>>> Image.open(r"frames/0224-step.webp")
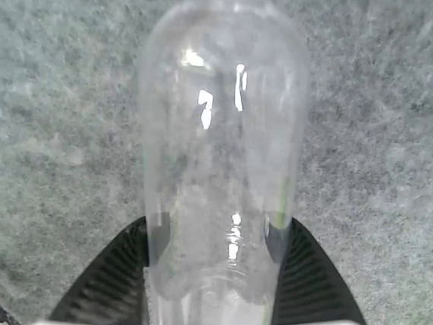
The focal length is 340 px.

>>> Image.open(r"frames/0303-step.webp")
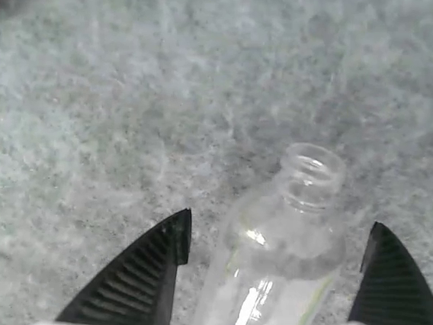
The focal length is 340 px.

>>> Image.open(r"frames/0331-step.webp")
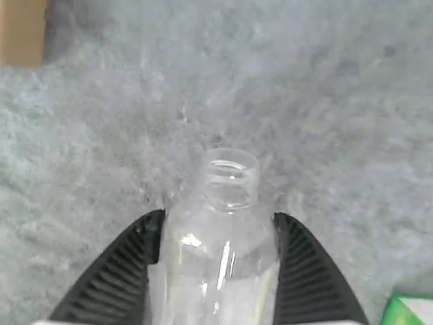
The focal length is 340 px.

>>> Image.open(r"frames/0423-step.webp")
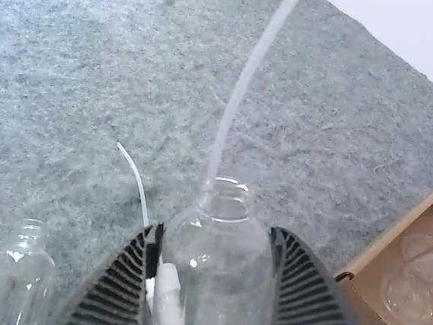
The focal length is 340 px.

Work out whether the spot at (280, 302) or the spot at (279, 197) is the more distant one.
The spot at (279, 197)
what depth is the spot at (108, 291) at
9.0 centimeters
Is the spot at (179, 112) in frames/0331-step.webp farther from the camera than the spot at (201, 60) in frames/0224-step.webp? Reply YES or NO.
YES
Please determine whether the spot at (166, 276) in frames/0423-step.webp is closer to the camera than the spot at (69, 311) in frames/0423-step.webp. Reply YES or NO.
NO
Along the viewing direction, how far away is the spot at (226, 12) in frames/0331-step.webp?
19.7 centimeters
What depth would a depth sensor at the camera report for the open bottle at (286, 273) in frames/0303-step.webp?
13.7 centimeters
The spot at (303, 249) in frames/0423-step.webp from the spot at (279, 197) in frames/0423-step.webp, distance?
18.5 centimeters
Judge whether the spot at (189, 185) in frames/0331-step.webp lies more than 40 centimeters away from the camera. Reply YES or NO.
NO
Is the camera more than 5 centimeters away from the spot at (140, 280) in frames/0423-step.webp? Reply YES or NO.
YES
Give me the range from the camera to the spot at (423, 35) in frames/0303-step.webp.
10.4 centimeters
